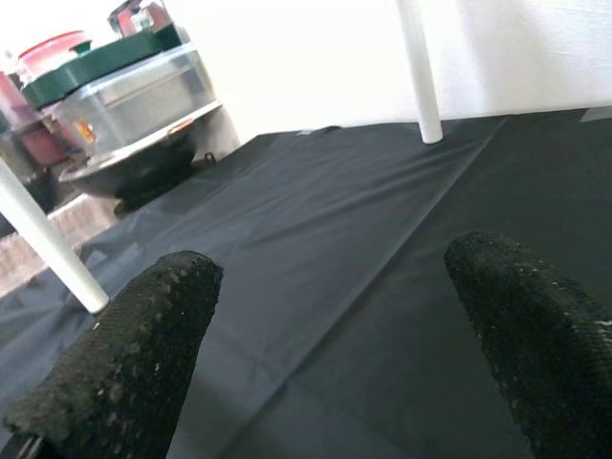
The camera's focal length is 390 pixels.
Tell me which of the surface at (430, 95) and the surface at (183, 54) is more distant from the lens.
Answer:
surface at (183, 54)
how far away is the surface at (576, 439) from the camera in this shot
Measure in mm.
Answer:
61
Say the depth of the surface at (52, 295). Measure in mm.
Answer:
532
